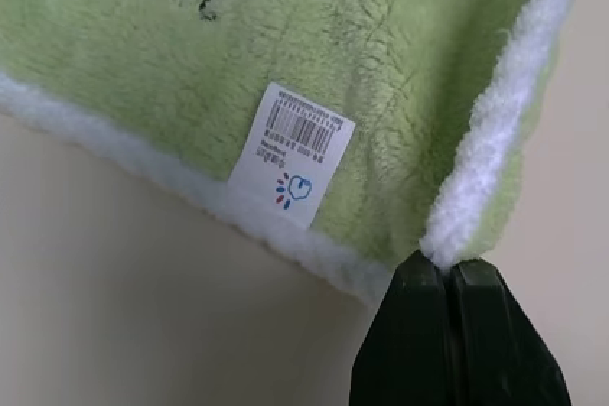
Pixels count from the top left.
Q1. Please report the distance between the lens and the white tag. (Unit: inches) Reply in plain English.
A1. The distance from the camera to the white tag is 6.0 inches.

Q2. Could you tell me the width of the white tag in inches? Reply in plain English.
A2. In reality, the white tag is 1.0 inches wide.

